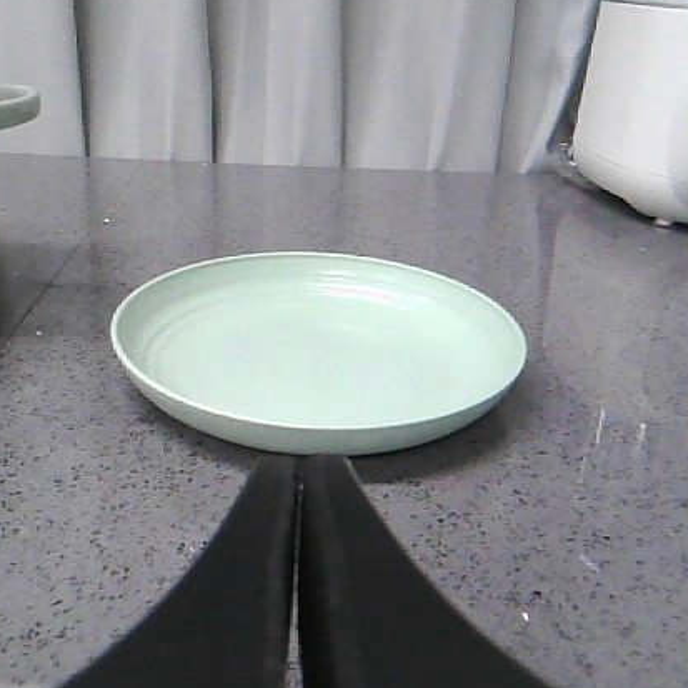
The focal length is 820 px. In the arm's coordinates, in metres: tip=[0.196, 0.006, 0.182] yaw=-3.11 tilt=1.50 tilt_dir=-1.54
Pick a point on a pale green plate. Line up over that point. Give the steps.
Pale green plate: at (317, 347)
Where the gripper would land: below the picture
Offset right in the picture ≈ 0.017 m
Offset up in the picture ≈ 0.281 m
Picture right, in the arm's axes = (cos(yaw), sin(yaw)) = (cos(-3.11), sin(-3.11)) = (-1.000, -0.032)
Picture up, in the arm's axes = (-sin(yaw), cos(yaw)) = (0.032, -1.000)
Move = offset right × picture right + offset up × picture up = 0.017 × (-1.000, -0.032) + 0.281 × (0.032, -1.000) = (-0.008, -0.282) m
Goal = tip + move = (0.196, 0.006) + (-0.008, -0.282) = (0.188, -0.276) m
Length of the move = √((-0.008)² + (-0.282)²) = 0.282 m
Lined up before moving (within 0.02 m)? 0.282 ≥ 0.02, so no
